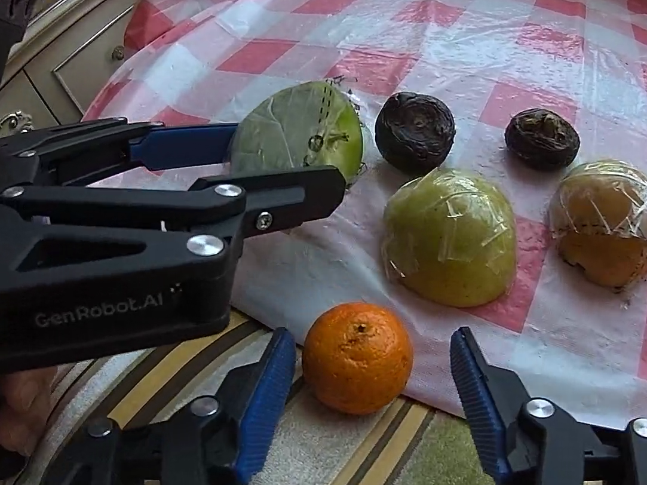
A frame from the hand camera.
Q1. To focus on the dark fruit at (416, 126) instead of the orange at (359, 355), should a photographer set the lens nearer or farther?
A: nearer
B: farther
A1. B: farther

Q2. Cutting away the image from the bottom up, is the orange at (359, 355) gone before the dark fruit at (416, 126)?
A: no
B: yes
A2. B: yes

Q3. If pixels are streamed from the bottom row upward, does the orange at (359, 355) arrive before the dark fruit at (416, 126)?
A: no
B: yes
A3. B: yes

